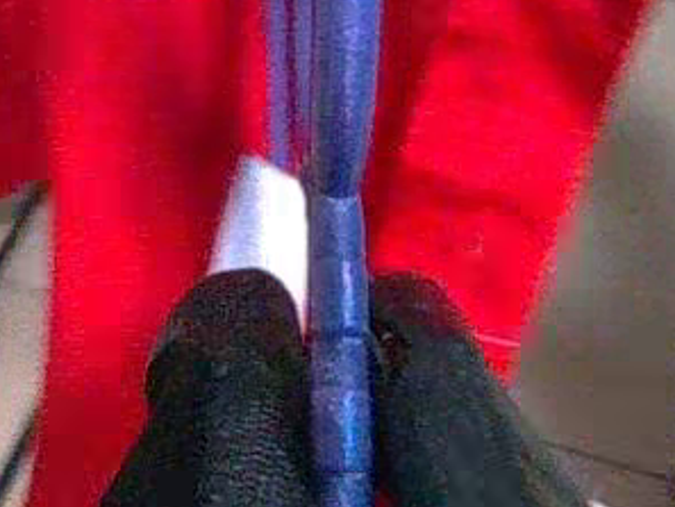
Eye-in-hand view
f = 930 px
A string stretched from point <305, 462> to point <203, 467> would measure 0.008 metres.
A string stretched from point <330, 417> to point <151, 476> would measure 0.014 metres.
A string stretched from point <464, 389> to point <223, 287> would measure 0.028 metres.
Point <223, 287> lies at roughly 0.091 metres from the camera.
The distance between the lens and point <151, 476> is 0.068 metres.
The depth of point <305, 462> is 0.070 metres.
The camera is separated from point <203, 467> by 0.065 metres.
